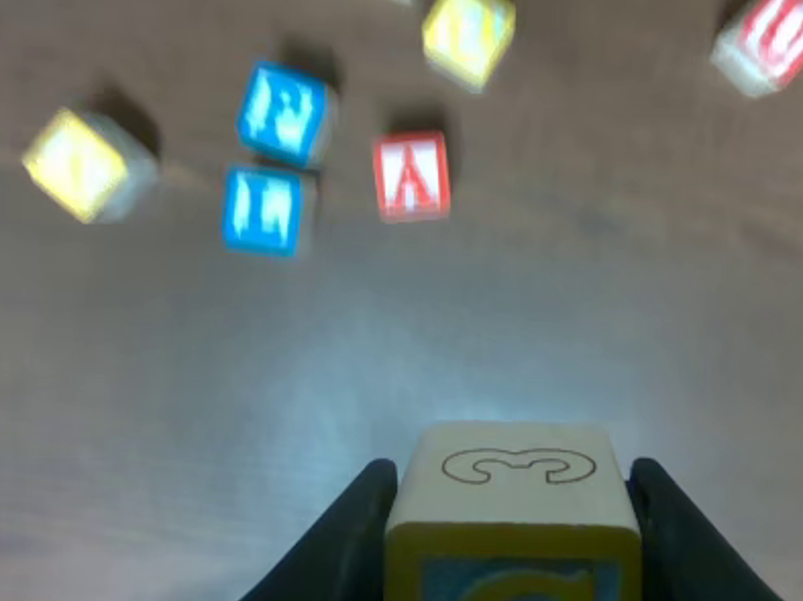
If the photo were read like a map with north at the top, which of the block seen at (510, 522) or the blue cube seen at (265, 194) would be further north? the blue cube
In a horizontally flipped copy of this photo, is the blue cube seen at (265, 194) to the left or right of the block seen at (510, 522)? right
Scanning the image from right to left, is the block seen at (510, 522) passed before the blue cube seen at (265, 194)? yes
